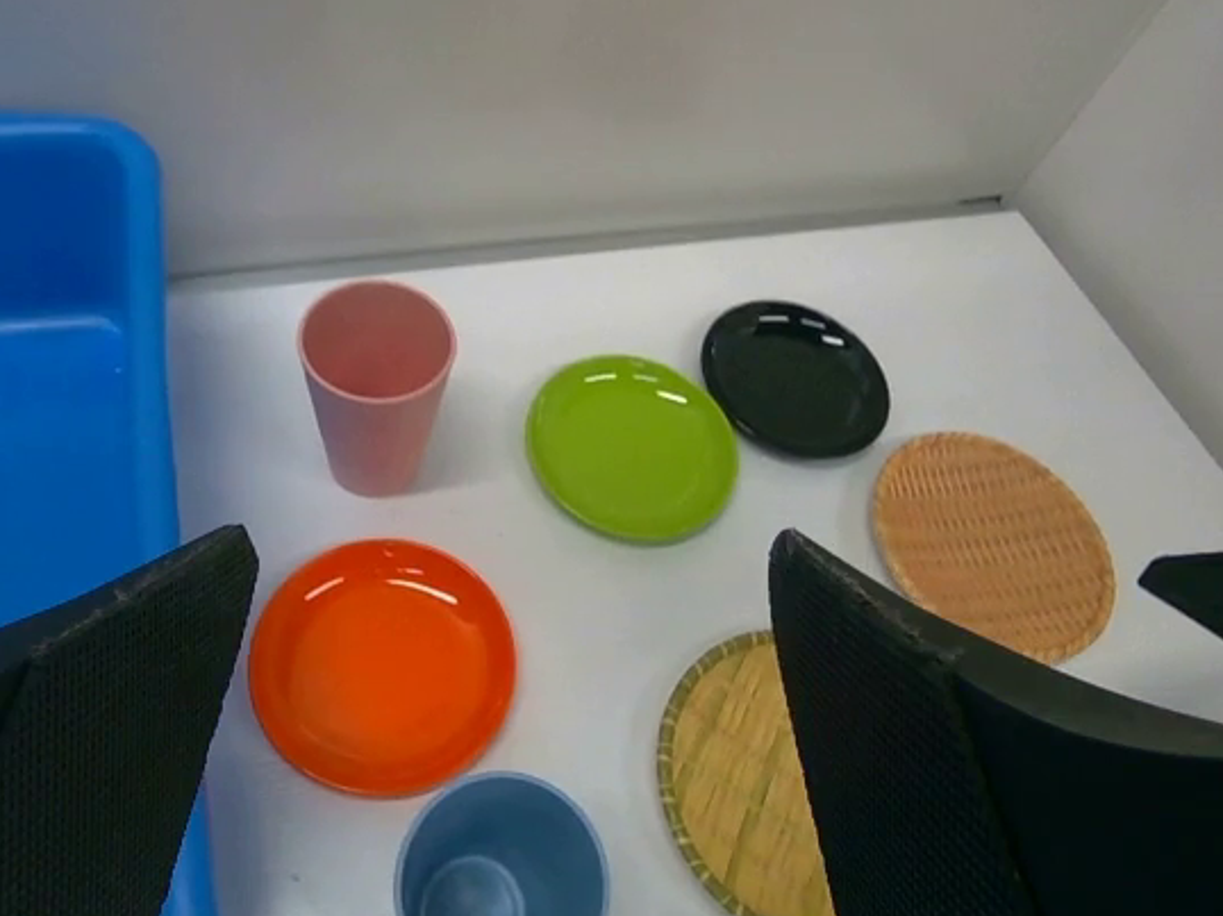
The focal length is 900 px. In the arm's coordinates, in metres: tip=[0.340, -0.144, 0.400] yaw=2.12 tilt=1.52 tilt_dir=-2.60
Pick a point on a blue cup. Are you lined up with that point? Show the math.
Blue cup: at (503, 880)
Where the gripper would land, going straight down: (407, 867)
Offset right in the image ~ 0.054 m
Offset up in the image ~ 0.015 m
Image right, in the arm's axes = (cos(yaw), sin(yaw)) = (cos(2.12), sin(2.12)) = (-0.522, 0.853)
Image up, in the arm's axes = (-sin(yaw), cos(yaw)) = (-0.853, -0.522)
Move = offset right * image right + offset up * image up = 0.054 * (-0.522, 0.853) + 0.015 * (-0.853, -0.522) = (-0.041, 0.038) m
Target = tip + move = (0.340, -0.144) + (-0.041, 0.038) = (0.299, -0.106) m
Length of the move = sqrt((-0.041)**2 + 0.038**2) = 0.056 m
Lined up (within 0.02 m)? 0.056 >= 0.02, so no
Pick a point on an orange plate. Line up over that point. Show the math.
Orange plate: at (383, 658)
Where the gripper would land, going straight down: (407, 867)
Offset right in the image ~ -0.020 m
Offset up in the image ~ 0.132 m
Image right, in the arm's axes = (cos(yaw), sin(yaw)) = (cos(2.12), sin(2.12)) = (-0.522, 0.853)
Image up, in the arm's axes = (-sin(yaw), cos(yaw)) = (-0.853, -0.522)
Move = offset right * image right + offset up * image up = -0.020 * (-0.522, 0.853) + 0.132 * (-0.853, -0.522) = (-0.102, -0.086) m
Target = tip + move = (0.340, -0.144) + (-0.102, -0.086) = (0.238, -0.230) m
Length of the move = sqrt((-0.102)**2 + (-0.086)**2) = 0.133 m
Already lined up (within 0.02 m)? 0.133 >= 0.02, so no
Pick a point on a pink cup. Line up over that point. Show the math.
Pink cup: at (376, 344)
Where the gripper would land, going straight down: (407, 867)
Offset right in the image ~ -0.047 m
Offset up in the image ~ 0.301 m
Image right, in the arm's axes = (cos(yaw), sin(yaw)) = (cos(2.12), sin(2.12)) = (-0.522, 0.853)
Image up, in the arm's axes = (-sin(yaw), cos(yaw)) = (-0.853, -0.522)
Move = offset right * image right + offset up * image up = -0.047 * (-0.522, 0.853) + 0.301 * (-0.853, -0.522) = (-0.232, -0.197) m
Target = tip + move = (0.340, -0.144) + (-0.232, -0.197) = (0.108, -0.341) m
Length of the move = sqrt((-0.232)**2 + (-0.197)**2) = 0.304 m
Already lined up (within 0.02 m)? 0.304 >= 0.02, so no
